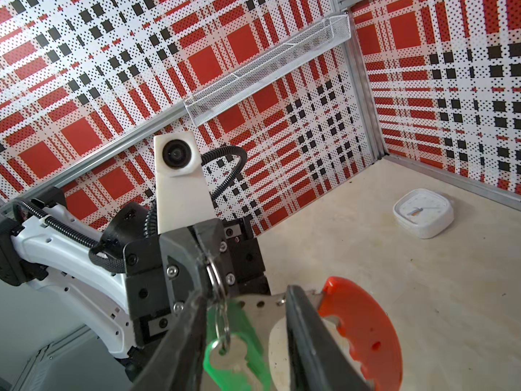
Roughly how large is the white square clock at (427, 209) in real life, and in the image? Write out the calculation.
Physical span ~ 9.9 cm
Opposite edges: (404, 227), (444, 197)
Span in the image = sqrt((444 - 404)**2 + (227 - 197)**2) = 50 px
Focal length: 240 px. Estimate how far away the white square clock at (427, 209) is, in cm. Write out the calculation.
Depth = focal length * physical span / span in the image = 240 * 9.9 / 50 = 47.5 cm
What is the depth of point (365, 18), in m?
0.636
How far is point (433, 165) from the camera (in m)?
0.686
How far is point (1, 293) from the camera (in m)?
0.717
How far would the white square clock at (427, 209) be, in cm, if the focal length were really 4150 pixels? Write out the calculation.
Depth = focal length * physical span / span in the image = 4150 * 9.9 / 50 = 821.7 cm
